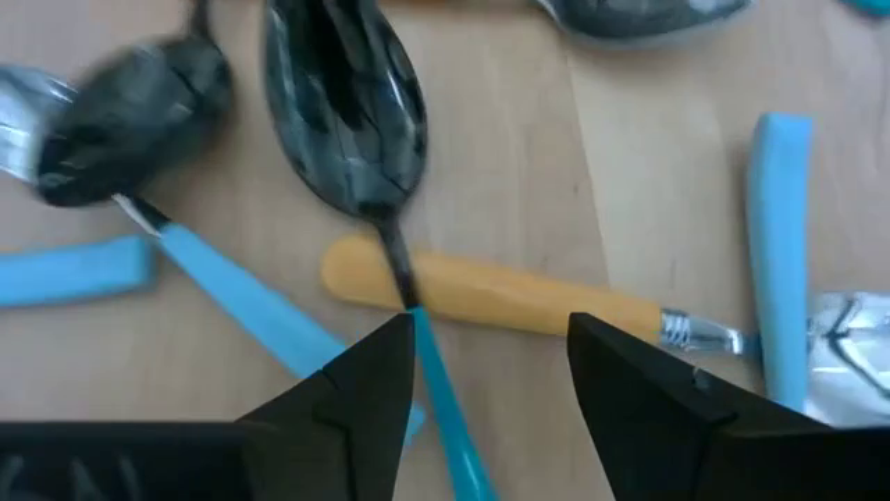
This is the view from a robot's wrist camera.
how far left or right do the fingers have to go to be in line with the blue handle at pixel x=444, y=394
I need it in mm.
Around 11 millimetres left.
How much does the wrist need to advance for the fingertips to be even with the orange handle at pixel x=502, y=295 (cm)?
The orange handle at pixel x=502, y=295 is 1.5 centimetres ahead.
